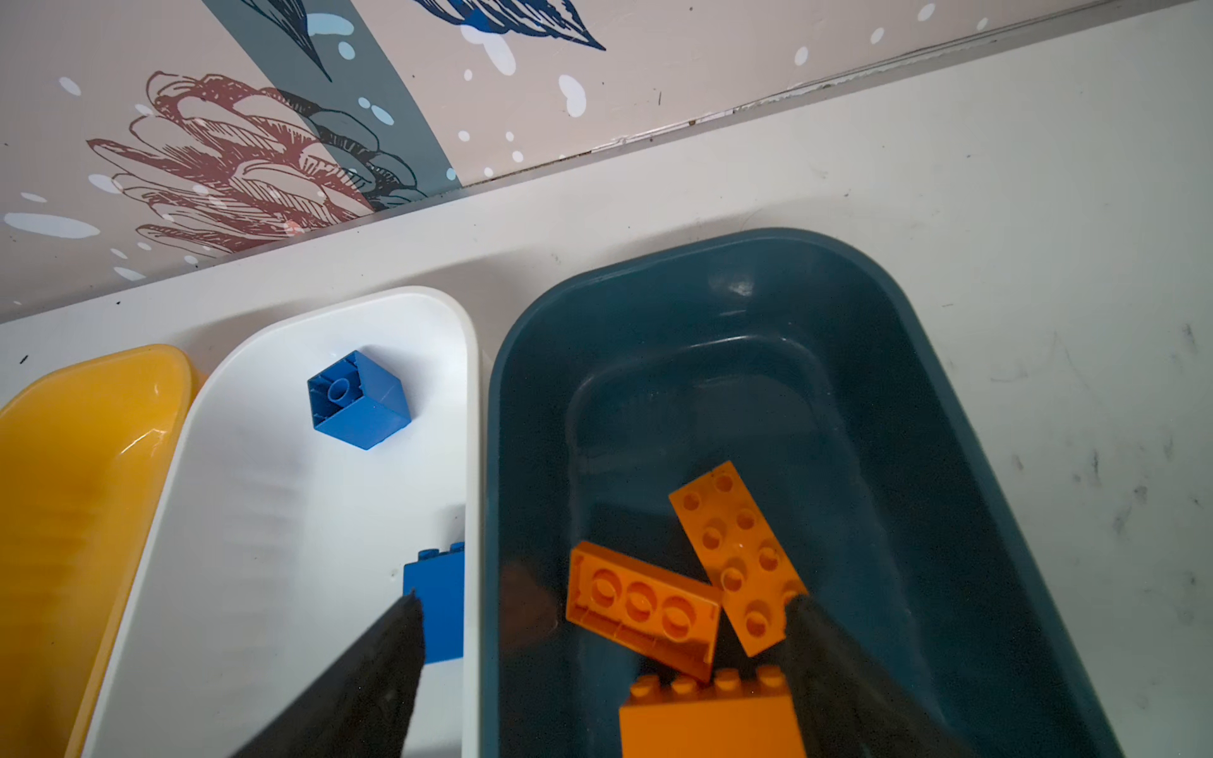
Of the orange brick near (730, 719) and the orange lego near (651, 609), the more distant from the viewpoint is the orange lego.
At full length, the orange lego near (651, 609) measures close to 6 centimeters.
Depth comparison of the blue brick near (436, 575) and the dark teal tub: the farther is the dark teal tub.
